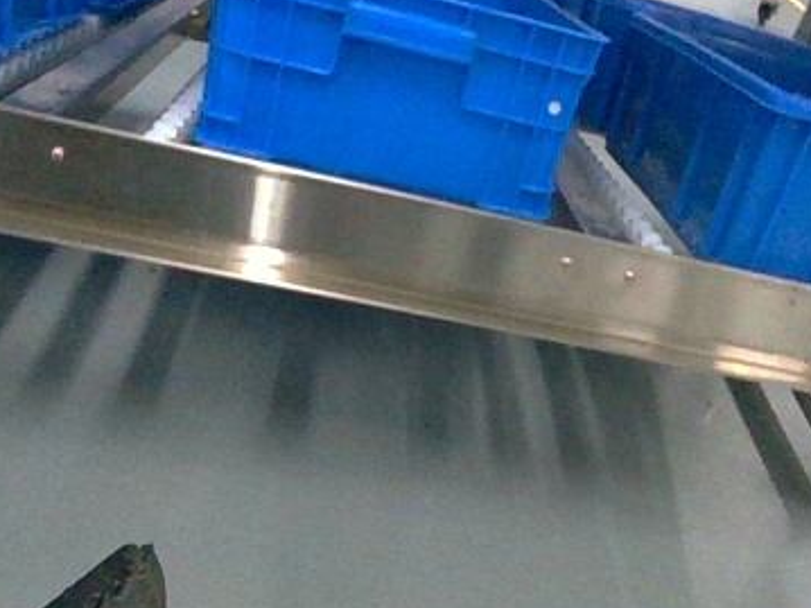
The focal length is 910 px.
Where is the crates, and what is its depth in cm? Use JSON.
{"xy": [405, 59], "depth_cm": 70.6}
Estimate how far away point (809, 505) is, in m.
1.114
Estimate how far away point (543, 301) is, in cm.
80.7
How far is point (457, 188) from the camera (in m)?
0.770
